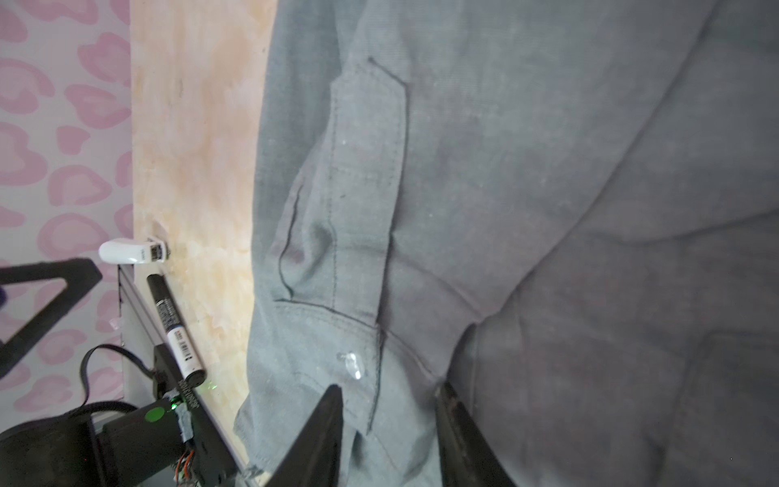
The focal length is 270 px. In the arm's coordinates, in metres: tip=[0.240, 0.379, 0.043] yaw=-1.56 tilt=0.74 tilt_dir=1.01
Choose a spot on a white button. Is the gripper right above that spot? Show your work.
White button: pixel (353, 362)
Where the gripper would land: (402, 384)
Offset right in the picture ≈ -0.026 m
Offset up in the picture ≈ 0.000 m
Picture right, in the arm's axes = (cos(yaw), sin(yaw)) = (cos(-1.56), sin(-1.56)) = (0.011, -1.000)
Picture up, in the arm's axes = (-sin(yaw), cos(yaw)) = (1.000, 0.011)
Move = offset right × picture right + offset up × picture up = -0.026 × (0.011, -1.000) + 0.000 × (1.000, 0.011) = (0.000, 0.026) m
New position = tip + move = (0.240, 0.379) + (0.000, 0.026) = (0.240, 0.405) m
Length of the move = √(0.000² + 0.026²) = 0.026 m
Lined up (within 0.02 m)? 0.026 ≥ 0.02, so no
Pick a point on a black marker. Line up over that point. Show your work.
Black marker: pixel (188, 360)
Where the gripper would land: (402, 384)
Offset right in the picture ≈ -0.266 m
Offset up in the picture ≈ -0.075 m, ignoring height (the point only appears above the landing spot because of the viewpoint)
Picture right, in the arm's axes = (cos(yaw), sin(yaw)) = (cos(-1.56), sin(-1.56)) = (0.011, -1.000)
Picture up, in the arm's axes = (-sin(yaw), cos(yaw)) = (1.000, 0.011)
Move = offset right × picture right + offset up × picture up = -0.266 × (0.011, -1.000) + (-0.075) × (1.000, 0.011) = (-0.078, 0.265) m
New position = tip + move = (0.240, 0.379) + (-0.078, 0.265) = (0.162, 0.644) m
Length of the move = √((-0.078)² + 0.265²) = 0.276 m
Lined up to begin with (within 0.02 m)? 0.276 ≥ 0.02, so no
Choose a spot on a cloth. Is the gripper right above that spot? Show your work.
Cloth: pixel (517, 191)
Where the gripper would land: (402, 384)
Offset right in the picture ≈ 0.037 m
Offset up in the picture ≈ 0.066 m
Picture right, in the arm's axes = (cos(yaw), sin(yaw)) = (cos(-1.56), sin(-1.56)) = (0.011, -1.000)
Picture up, in the arm's axes = (-sin(yaw), cos(yaw)) = (1.000, 0.011)
Move = offset right × picture right + offset up × picture up = 0.037 × (0.011, -1.000) + 0.066 × (1.000, 0.011) = (0.066, -0.036) m
New position = tip + move = (0.240, 0.379) + (0.066, -0.036) = (0.306, 0.343) m
Length of the move = √(0.066² + (-0.036)²) = 0.075 m
Lined up (within 0.02 m)? 0.075 ≥ 0.02, so no
